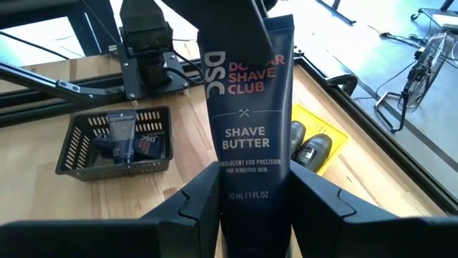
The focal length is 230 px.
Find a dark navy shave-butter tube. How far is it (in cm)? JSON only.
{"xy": [122, 118], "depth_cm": 37.9}
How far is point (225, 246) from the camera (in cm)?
9.2
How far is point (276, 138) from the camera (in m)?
0.086
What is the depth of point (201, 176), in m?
0.084
